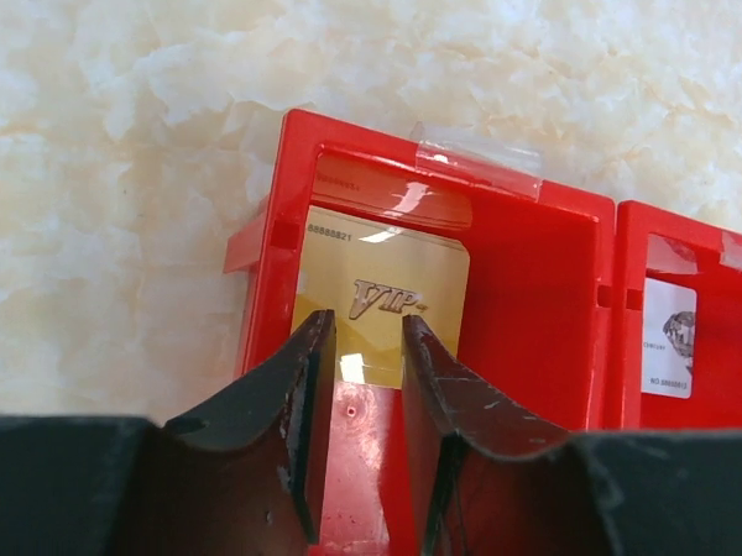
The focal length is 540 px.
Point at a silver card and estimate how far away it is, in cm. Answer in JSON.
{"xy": [670, 352], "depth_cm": 25.8}
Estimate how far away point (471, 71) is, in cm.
26.4
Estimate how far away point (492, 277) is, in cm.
22.6
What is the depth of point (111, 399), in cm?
19.3
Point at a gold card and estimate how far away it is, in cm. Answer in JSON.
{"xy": [387, 297], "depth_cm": 20.3}
